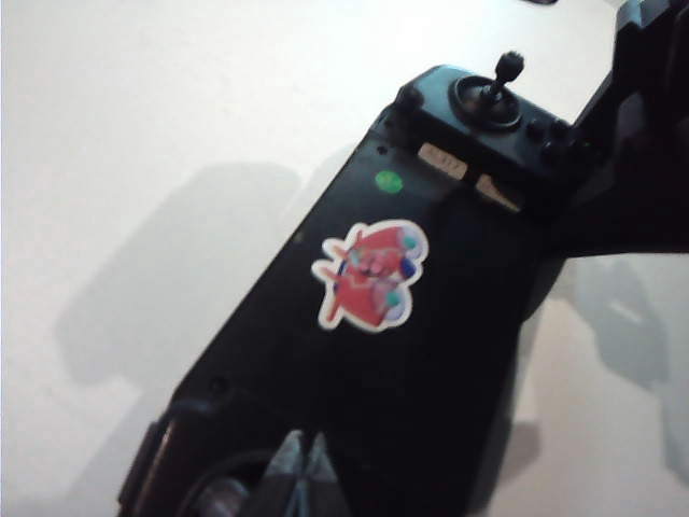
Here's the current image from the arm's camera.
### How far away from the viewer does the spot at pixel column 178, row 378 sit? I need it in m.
0.149

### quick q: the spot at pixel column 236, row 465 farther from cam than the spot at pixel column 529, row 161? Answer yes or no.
no

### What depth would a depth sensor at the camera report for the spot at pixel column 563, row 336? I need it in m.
0.208

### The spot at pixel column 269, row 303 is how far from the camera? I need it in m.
0.141

